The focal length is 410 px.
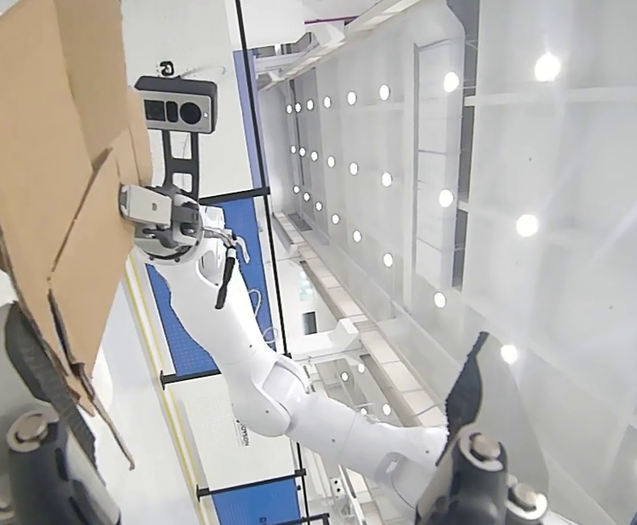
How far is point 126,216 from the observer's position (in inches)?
9.54

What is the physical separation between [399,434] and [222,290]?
39.6 centimetres

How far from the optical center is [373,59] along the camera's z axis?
6160 mm

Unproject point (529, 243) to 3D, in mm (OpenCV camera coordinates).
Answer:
(2124, -185, 4417)

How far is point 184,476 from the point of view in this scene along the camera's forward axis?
334.3 cm

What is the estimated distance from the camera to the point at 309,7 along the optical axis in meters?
5.284

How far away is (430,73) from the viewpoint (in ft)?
17.413

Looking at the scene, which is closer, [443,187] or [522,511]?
[522,511]

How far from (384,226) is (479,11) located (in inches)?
116.31

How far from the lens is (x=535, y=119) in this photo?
4.177 meters

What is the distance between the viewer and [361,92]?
257.01 inches

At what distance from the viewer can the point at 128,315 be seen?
2.842 m

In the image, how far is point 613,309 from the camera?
3730 millimetres

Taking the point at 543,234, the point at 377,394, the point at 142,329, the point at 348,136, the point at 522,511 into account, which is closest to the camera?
the point at 522,511

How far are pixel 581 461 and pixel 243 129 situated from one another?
4.468m

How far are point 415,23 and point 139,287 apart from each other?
454.5 centimetres

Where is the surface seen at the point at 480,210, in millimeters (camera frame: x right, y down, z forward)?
(1804, -575, 4896)

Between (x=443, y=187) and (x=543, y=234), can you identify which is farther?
(x=443, y=187)

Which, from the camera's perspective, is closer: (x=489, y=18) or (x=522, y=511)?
(x=522, y=511)

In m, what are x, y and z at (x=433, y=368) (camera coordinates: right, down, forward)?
(1.644, 1.513, 5.904)

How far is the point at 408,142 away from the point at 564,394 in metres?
3.503

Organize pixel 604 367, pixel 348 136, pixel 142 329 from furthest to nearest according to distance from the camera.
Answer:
pixel 348 136
pixel 604 367
pixel 142 329

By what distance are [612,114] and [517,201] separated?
112.9 centimetres
